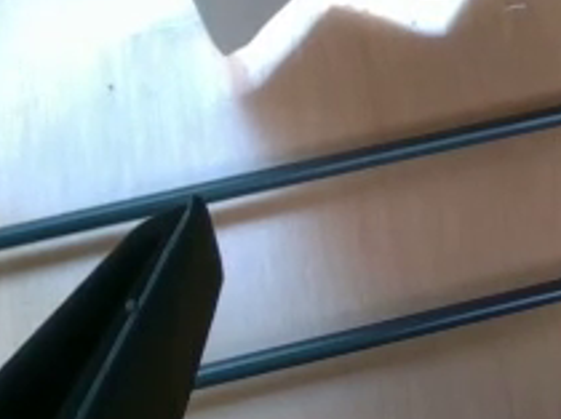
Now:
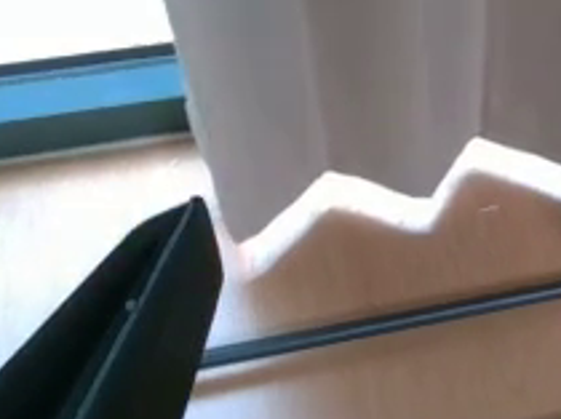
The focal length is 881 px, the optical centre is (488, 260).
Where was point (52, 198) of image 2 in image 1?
[13, 2]
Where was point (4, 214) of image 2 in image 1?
out of view
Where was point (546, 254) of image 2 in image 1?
out of view
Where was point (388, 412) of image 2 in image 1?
[403, 251]
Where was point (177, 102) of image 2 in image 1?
out of view
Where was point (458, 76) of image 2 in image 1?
out of view
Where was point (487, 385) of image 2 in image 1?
[512, 219]
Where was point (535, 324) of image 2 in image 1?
out of view
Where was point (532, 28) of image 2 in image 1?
out of view
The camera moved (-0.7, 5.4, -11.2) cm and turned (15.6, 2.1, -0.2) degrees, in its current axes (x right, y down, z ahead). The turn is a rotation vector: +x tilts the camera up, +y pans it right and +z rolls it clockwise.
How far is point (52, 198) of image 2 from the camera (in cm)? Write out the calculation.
In image 1: (13, 2)
Lens distortion: small
Without the rotation = (13, 2) rotated by (-15.6, -2.1, 0.2) degrees = (-8, 245)
Shift in x = -8 − 52 = -60 px
Pixels from centre = -8 − 488 = -496 px
Depth = (focal length × move right − pixels from centre × move ahead) ÷ shift = (881 × (-0.7) − (-496) × (-11.2)) ÷ (-60) = (-616.7 − 5555.2) ÷ (-60) = -6171.9 ÷ (-60) = 102.9 cm
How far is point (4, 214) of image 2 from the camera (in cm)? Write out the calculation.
In image 1: out of view, so can't triangulate
Depth by eye ≈ 99.6 cm
